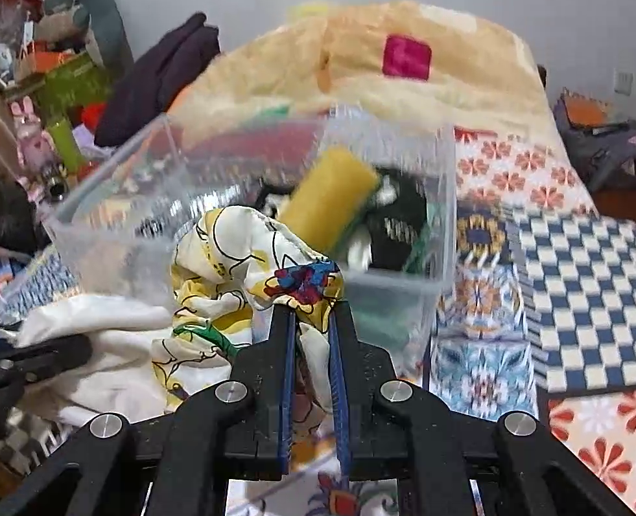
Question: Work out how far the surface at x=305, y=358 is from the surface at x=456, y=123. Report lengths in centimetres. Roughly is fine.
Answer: 53 centimetres

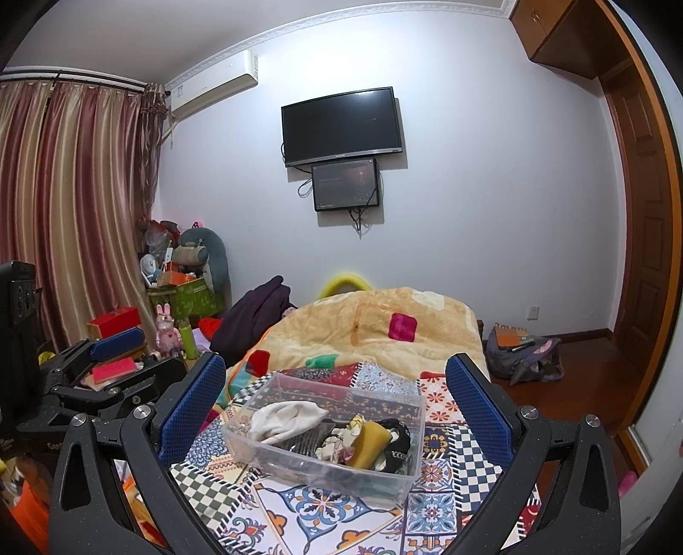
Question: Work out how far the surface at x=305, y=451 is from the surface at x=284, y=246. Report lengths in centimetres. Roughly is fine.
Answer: 154 centimetres

